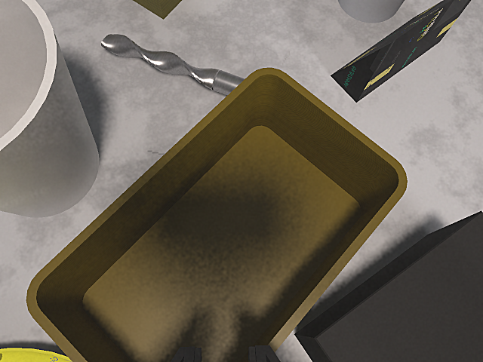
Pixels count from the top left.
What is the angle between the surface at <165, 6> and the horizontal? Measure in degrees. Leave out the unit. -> 90
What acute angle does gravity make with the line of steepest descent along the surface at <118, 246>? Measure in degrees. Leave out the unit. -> 0
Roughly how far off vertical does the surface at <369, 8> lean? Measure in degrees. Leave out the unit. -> 4
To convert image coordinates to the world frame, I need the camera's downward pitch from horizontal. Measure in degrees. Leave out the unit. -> 71
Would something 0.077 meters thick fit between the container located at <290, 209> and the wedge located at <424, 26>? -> nope
